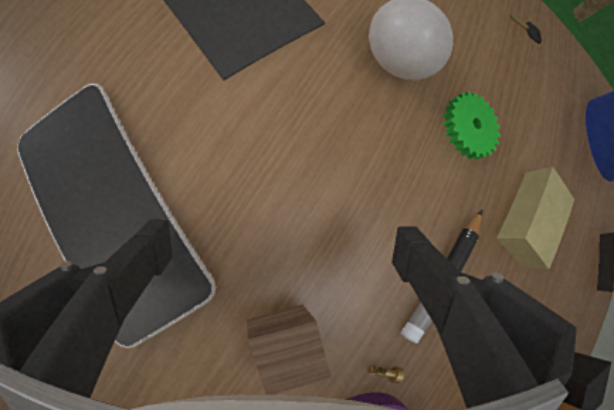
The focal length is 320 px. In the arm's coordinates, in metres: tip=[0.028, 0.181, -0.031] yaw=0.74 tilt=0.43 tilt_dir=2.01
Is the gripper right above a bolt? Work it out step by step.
Bolt: pixel (387, 372)
Spot straight below the gripper: (272, 240)
Error right in the picture ≈ 0.075 m
Error up in the picture ≈ -0.087 m
Picture right, in the arm's axes = (cos(yaw), sin(yaw)) = (cos(0.74), sin(0.74)) = (0.738, 0.674)
Picture up, in the arm's axes = (-sin(yaw), cos(yaw)) = (-0.674, 0.738)
Move = error right · picture right + error up · picture up = 0.075 · (0.738, 0.674) + (-0.087) · (-0.674, 0.738) = (0.114, -0.014) m
New position = tip + move = (0.028, 0.181) + (0.114, -0.014) = (0.142, 0.167) m
Length of the move = √(0.114² + (-0.014)²) = 0.115 m
Lined up (within 0.02 m)? 0.115 ≥ 0.02, so no
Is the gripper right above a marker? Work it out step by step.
Marker: pixel (458, 260)
Spot straight below the gripper: (272, 240)
Error right in the picture ≈ 0.121 m
Error up in the picture ≈ -0.014 m
Picture right, in the arm's axes = (cos(yaw), sin(yaw)) = (cos(0.74), sin(0.74)) = (0.738, 0.674)
Picture up, in the arm's axes = (-sin(yaw), cos(yaw)) = (-0.674, 0.738)
Move = error right · picture right + error up · picture up = 0.121 · (0.738, 0.674) + (-0.014) · (-0.674, 0.738) = (0.099, 0.071) m
New position = tip + move = (0.028, 0.181) + (0.099, 0.071) = (0.127, 0.252) m
Length of the move = √(0.099² + 0.071²) = 0.122 m
Lined up (within 0.02 m)? 0.122 ≥ 0.02, so no
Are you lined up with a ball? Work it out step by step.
Ball: pixel (410, 37)
Spot straight below the gripper: (272, 240)
Error right in the picture ≈ 0.070 m
Error up in the picture ≈ 0.115 m
Picture right, in the arm's axes = (cos(yaw), sin(yaw)) = (cos(0.74), sin(0.74)) = (0.738, 0.674)
Picture up, in the arm's axes = (-sin(yaw), cos(yaw)) = (-0.674, 0.738)
Move = error right · picture right + error up · picture up = 0.070 · (0.738, 0.674) + 0.115 · (-0.674, 0.738) = (-0.026, 0.132) m
New position = tip + move = (0.028, 0.181) + (-0.026, 0.132) = (0.002, 0.313) m
Length of the move = √((-0.026)² + 0.132²) = 0.135 m
Lined up (within 0.02 m)? 0.135 ≥ 0.02, so no
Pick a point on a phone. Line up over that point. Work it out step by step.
Phone: pixel (108, 206)
Spot straight below the gripper: (272, 240)
Error right in the picture ≈ -0.098 m
Error up in the picture ≈ 0.015 m
Picture right, in the arm's axes = (cos(yaw), sin(yaw)) = (cos(0.74), sin(0.74)) = (0.738, 0.674)
Picture up, in the arm's axes = (-sin(yaw), cos(yaw)) = (-0.674, 0.738)
Move = error right · picture right + error up · picture up = -0.098 · (0.738, 0.674) + 0.015 · (-0.674, 0.738) = (-0.082, -0.055) m
New position = tip + move = (0.028, 0.181) + (-0.082, -0.055) = (-0.054, 0.126) m
Length of the move = √((-0.082)² + (-0.055)²) = 0.099 m
Lined up before moving (within 0.02 m)? 0.099 ≥ 0.02, so no
